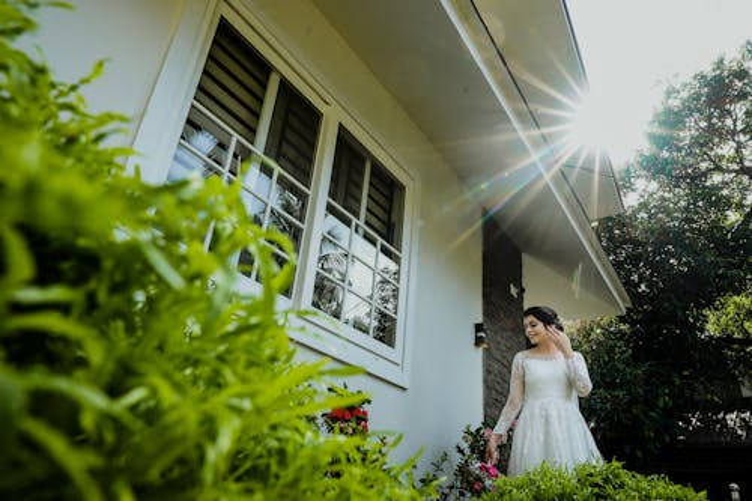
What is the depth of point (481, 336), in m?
4.645
